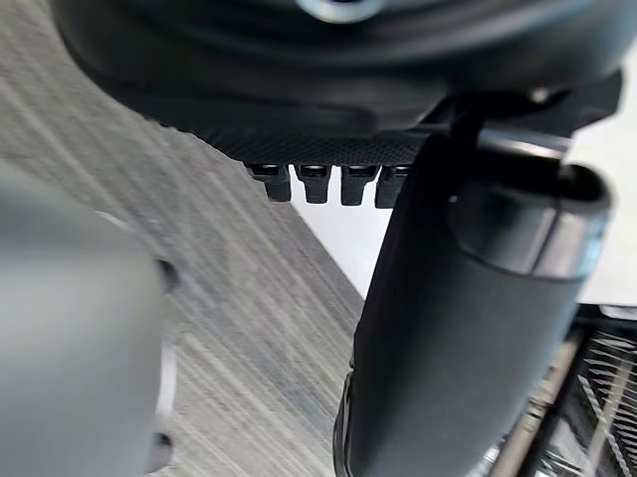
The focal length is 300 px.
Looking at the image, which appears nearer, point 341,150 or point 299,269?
point 341,150

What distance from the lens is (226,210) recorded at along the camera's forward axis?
0.592m

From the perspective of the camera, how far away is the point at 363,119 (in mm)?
48

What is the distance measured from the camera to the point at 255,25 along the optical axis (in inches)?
1.43

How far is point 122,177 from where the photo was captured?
50.9 cm

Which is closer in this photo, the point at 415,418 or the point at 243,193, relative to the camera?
the point at 415,418

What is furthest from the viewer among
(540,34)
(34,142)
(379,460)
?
(34,142)

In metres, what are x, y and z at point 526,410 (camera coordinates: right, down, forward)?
(0.208, 0.172, 0.322)

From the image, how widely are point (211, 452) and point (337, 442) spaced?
25.02 inches

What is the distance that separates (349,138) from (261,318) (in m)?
0.591

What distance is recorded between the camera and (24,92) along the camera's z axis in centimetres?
44.6

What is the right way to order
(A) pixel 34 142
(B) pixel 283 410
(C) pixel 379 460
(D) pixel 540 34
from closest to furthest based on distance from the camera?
(D) pixel 540 34
(C) pixel 379 460
(A) pixel 34 142
(B) pixel 283 410

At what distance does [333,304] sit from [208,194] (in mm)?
362

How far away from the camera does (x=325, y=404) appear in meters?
0.679

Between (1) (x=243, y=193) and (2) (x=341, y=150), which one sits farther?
(1) (x=243, y=193)

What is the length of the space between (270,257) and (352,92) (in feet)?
1.983

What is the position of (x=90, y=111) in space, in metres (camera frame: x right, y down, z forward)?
(-0.405, -0.235, 0.489)

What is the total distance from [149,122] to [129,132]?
3.8cm

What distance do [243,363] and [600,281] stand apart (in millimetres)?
574

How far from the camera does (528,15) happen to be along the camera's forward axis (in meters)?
0.037

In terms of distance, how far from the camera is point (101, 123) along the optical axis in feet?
1.627

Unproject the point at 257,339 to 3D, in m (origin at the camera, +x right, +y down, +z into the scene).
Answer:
(-0.157, 0.179, 0.611)

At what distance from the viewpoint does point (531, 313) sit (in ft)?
0.132
